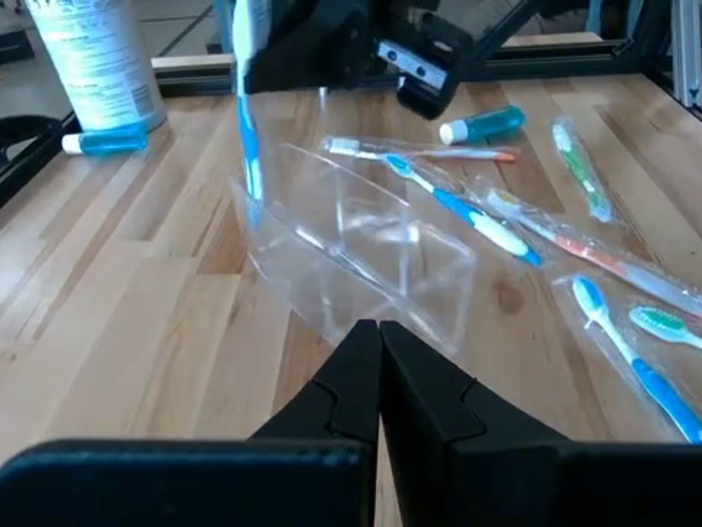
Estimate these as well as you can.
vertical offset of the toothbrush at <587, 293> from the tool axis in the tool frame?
0.067 metres down

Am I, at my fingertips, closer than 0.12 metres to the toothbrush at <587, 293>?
no

